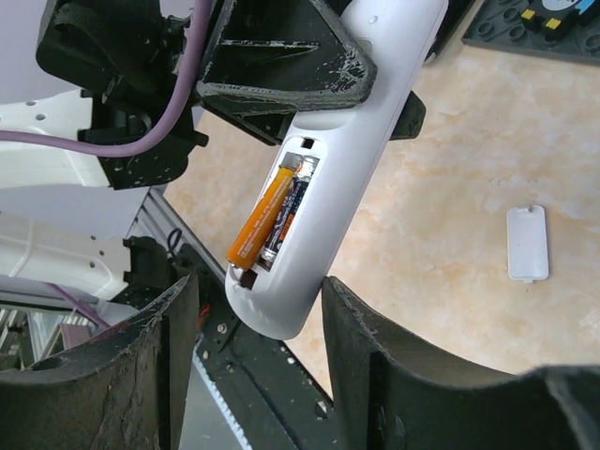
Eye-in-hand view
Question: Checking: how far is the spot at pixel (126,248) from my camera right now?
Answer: 0.483 m

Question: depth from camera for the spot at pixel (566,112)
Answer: 0.347 m

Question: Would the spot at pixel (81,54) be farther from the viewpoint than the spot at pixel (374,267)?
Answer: no

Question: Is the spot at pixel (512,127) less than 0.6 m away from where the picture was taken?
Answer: yes

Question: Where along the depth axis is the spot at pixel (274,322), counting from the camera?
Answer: 0.148 m

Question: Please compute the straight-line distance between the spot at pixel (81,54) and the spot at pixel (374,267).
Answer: 0.320 m

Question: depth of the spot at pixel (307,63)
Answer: 0.152 m

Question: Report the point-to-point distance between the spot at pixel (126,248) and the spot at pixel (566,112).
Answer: 0.469 m

